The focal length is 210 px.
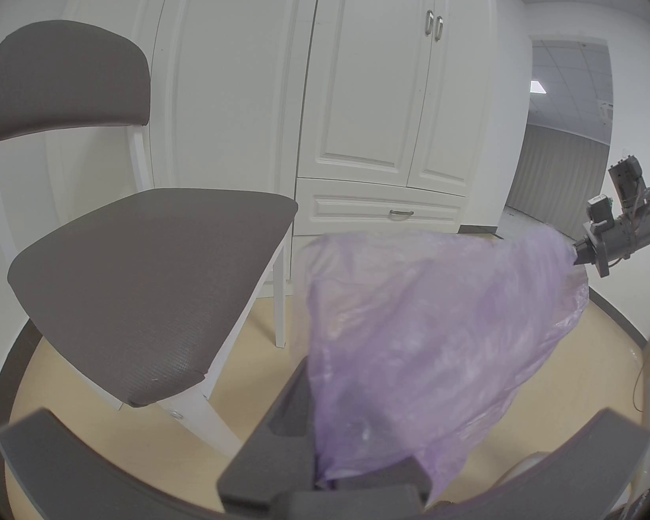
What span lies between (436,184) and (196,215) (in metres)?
0.807

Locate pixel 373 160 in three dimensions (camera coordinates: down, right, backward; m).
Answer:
(-0.312, 0.154, -0.599)

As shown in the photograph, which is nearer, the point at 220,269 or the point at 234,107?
the point at 220,269

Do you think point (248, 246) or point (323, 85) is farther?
point (323, 85)

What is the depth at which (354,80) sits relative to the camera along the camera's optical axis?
0.447m

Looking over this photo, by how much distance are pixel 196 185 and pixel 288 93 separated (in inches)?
13.46

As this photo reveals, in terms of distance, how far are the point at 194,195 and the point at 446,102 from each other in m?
0.841

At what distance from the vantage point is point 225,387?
0.443m

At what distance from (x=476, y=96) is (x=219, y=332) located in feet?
3.485

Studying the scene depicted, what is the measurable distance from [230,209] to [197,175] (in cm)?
30.7

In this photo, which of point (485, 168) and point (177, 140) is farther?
point (485, 168)

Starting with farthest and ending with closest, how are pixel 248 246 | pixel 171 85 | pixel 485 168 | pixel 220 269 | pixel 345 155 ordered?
pixel 485 168 → pixel 345 155 → pixel 171 85 → pixel 248 246 → pixel 220 269

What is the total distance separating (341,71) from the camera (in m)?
0.426

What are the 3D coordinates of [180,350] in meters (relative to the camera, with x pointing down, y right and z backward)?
(0.050, -0.078, -0.093)

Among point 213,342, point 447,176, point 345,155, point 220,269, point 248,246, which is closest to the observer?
point 213,342

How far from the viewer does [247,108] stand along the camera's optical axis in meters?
0.415

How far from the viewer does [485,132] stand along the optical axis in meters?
0.656

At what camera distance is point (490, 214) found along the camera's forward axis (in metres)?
1.809

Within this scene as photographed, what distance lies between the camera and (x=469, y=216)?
1.710m

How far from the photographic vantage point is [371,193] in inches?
25.68

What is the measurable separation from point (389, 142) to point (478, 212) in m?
1.758

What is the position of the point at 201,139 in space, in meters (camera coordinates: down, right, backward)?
(-0.302, -0.312, -0.419)

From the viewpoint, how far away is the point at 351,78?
0.443 metres
